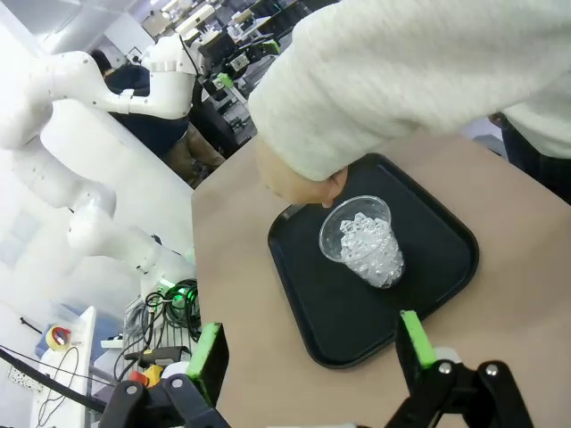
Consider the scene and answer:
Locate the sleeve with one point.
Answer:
[419,80]

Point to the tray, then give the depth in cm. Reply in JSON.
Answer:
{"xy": [442, 268], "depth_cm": 36.6}

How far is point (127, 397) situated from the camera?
0.086 m

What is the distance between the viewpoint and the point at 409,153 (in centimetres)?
53.4

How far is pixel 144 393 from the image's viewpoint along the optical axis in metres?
0.089

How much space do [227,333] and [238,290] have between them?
9.2cm

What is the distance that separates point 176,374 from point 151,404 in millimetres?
14

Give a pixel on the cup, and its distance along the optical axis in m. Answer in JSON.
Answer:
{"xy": [361, 243], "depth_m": 0.356}

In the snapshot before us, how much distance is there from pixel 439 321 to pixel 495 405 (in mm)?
300

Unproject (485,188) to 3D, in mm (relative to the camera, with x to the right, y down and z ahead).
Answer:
(289, -50, 384)

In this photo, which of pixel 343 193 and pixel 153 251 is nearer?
pixel 343 193

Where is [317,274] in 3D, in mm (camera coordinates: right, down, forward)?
(64, 79, 512)

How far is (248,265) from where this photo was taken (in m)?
0.663

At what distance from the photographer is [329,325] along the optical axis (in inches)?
17.14

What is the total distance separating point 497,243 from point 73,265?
2079mm

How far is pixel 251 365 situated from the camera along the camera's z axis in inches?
19.21

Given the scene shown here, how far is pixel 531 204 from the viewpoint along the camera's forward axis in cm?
32.0

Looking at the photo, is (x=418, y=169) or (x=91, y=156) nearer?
(x=418, y=169)

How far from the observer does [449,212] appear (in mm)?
396
